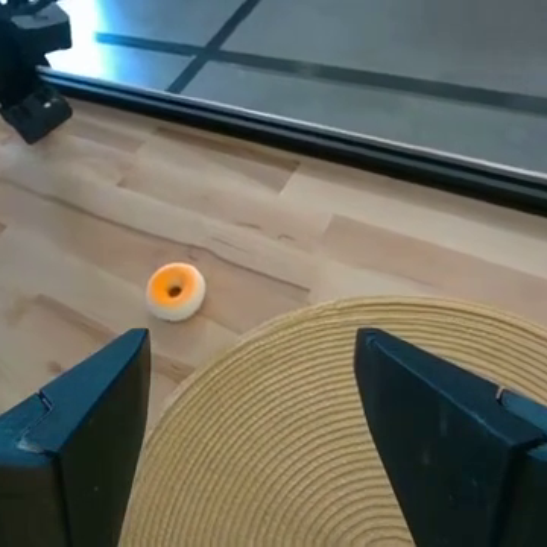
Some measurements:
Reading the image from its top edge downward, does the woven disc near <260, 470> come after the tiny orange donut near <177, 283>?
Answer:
Yes
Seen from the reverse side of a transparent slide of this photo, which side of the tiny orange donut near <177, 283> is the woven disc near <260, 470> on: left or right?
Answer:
Left
